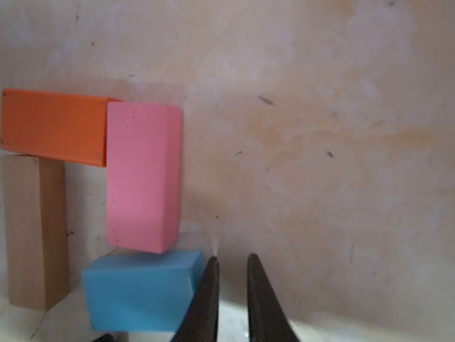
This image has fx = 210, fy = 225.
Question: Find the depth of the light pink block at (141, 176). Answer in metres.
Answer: 0.090 metres.

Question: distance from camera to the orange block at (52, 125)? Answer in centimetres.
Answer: 9.8 centimetres.

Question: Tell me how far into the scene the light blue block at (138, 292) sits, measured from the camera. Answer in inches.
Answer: 3.7 inches.

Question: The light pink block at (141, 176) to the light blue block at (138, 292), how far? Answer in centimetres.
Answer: 5.0 centimetres.

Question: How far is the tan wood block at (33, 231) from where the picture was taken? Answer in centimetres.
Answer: 10.6 centimetres.

